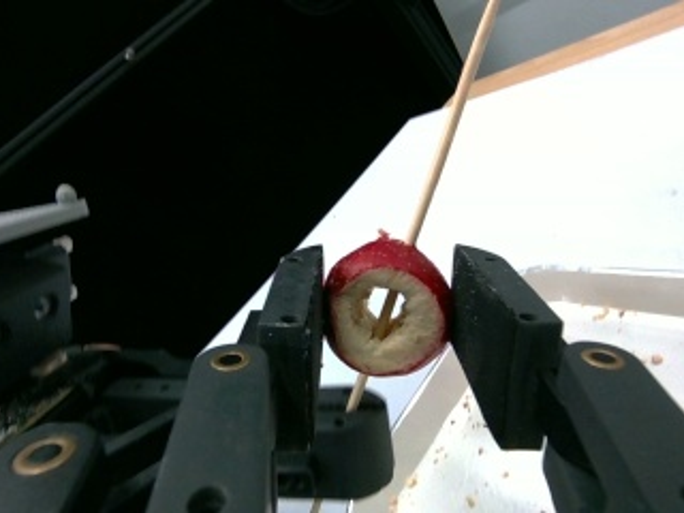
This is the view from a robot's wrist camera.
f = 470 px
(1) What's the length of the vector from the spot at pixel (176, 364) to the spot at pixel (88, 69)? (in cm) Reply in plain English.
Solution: roughly 128.8 cm
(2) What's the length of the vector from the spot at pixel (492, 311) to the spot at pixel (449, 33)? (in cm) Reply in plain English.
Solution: roughly 211.2 cm
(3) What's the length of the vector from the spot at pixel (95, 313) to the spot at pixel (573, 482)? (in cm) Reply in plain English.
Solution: roughly 138.4 cm
